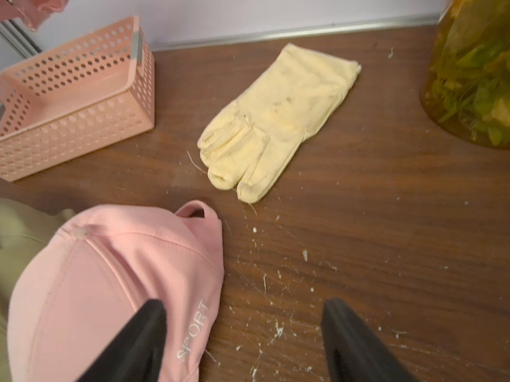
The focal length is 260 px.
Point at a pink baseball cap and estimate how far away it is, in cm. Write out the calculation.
Pixel: (122, 256)
Opposite edges: (11, 298), (219, 298)
Span in the image = 219 − 11 = 208 px
Physical span ≈ 16.7 cm
Depth = focal length × physical span ÷ span in the image = 260 × 16.7 ÷ 208 = 20.9 cm
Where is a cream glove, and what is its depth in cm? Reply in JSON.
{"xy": [249, 143], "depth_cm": 34.8}
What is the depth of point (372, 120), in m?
0.330
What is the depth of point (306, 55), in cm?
41.5
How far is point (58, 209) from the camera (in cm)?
38.7
